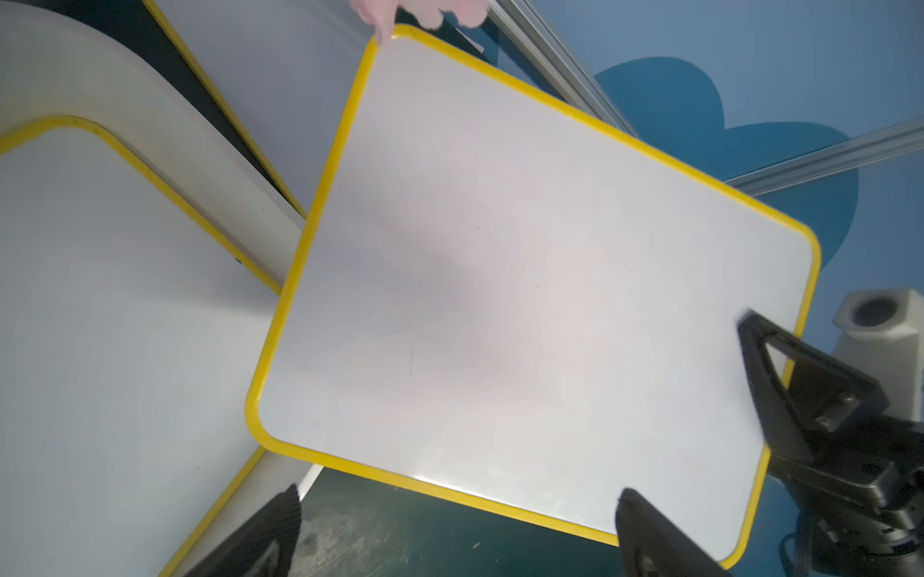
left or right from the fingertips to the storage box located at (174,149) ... left
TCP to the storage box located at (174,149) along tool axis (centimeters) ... 15.1
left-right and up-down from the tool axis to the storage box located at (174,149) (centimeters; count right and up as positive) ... (-17.0, 7.9)
